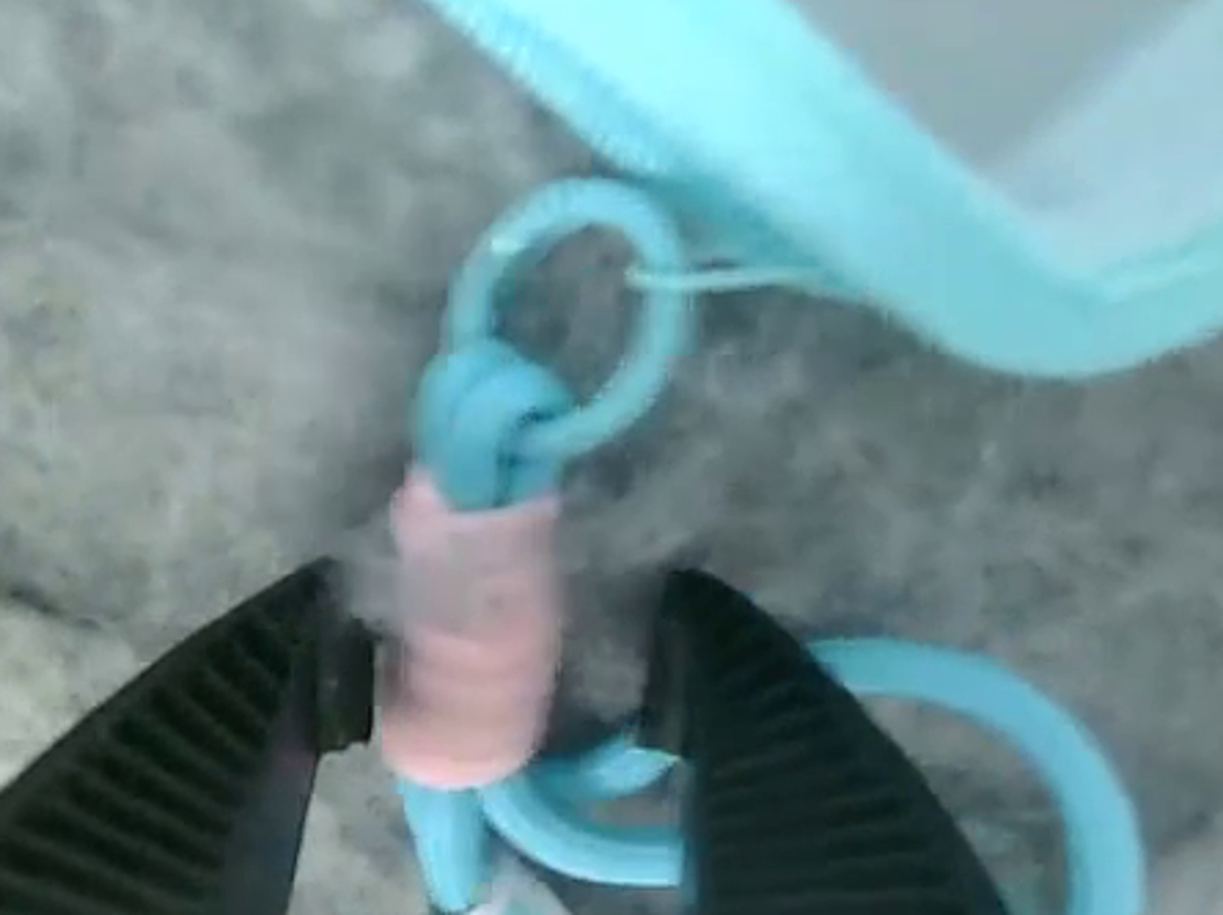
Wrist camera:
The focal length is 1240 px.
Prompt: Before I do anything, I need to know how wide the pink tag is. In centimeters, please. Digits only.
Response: 1.6

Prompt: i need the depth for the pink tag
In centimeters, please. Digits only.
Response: 11.2

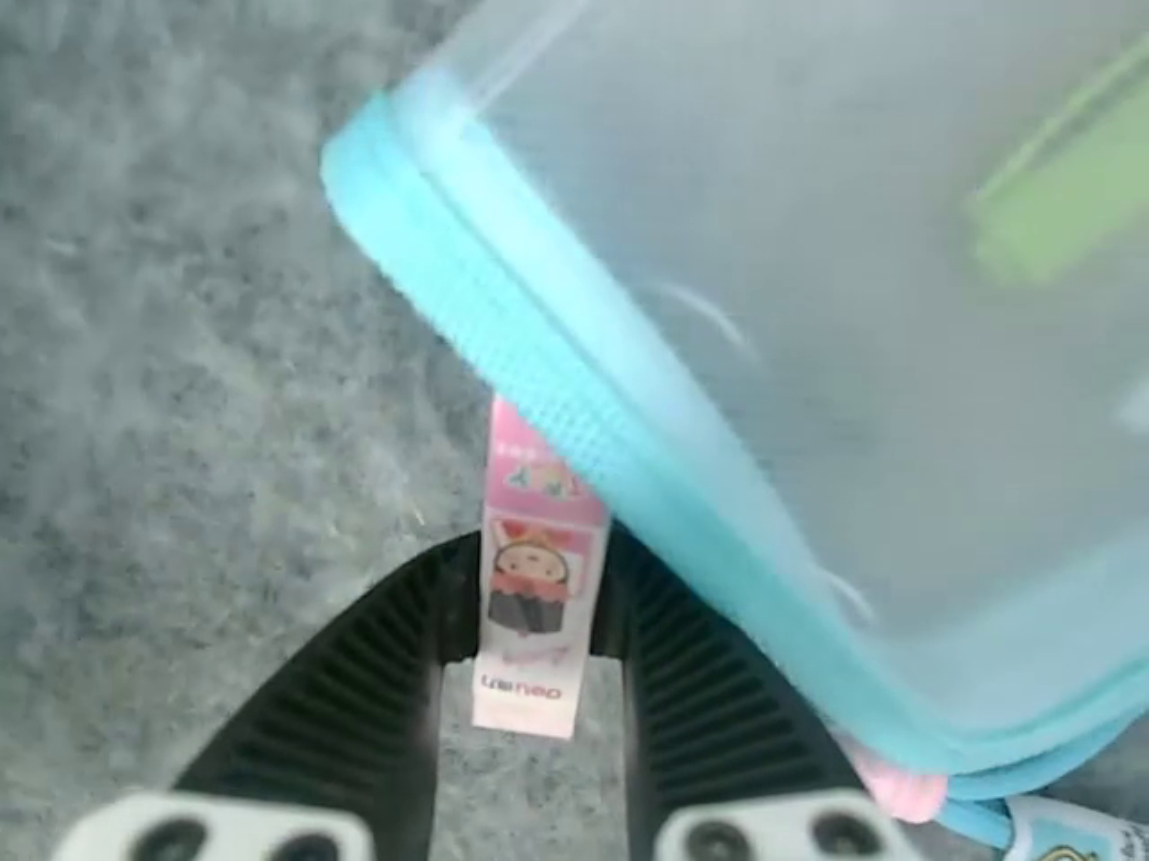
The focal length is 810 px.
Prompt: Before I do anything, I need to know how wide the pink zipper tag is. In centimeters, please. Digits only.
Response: 1.7

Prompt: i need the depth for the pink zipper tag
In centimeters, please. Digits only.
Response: 10.9

